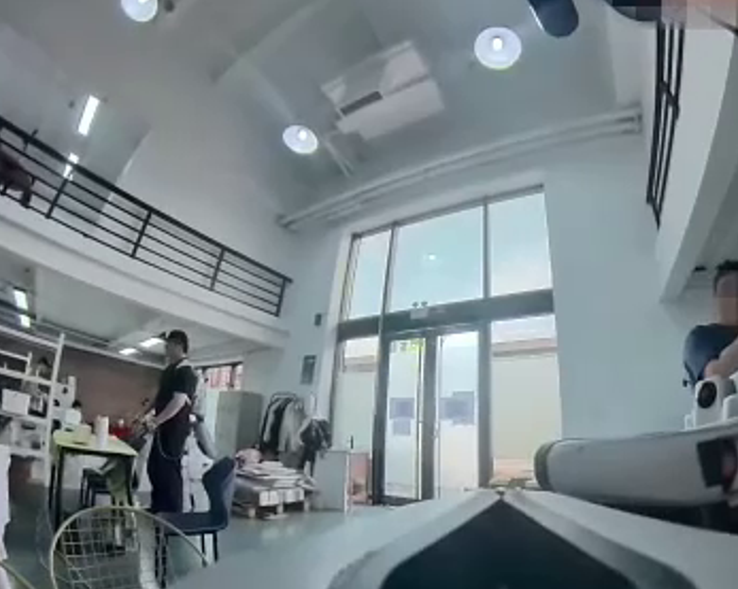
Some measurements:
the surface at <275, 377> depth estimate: 5.70 m
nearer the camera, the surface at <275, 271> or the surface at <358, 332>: the surface at <358, 332>
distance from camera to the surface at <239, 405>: 5.27 m
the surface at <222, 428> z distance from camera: 5.38 m
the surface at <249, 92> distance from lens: 5.26 m
